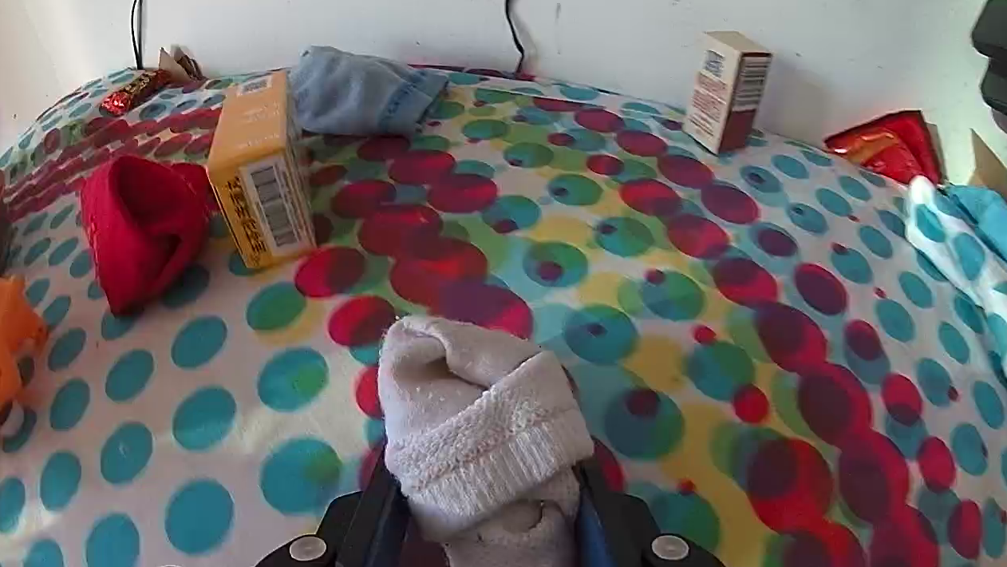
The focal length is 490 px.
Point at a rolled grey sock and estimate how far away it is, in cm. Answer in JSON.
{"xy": [480, 426], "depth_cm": 9.6}
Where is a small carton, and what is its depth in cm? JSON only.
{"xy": [726, 91], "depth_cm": 20.2}
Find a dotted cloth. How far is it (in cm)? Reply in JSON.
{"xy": [728, 348], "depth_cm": 15.2}
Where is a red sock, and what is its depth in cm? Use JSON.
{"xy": [143, 228], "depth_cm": 14.1}
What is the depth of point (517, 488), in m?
0.090
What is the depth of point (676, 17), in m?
0.228
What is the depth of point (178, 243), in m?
0.154
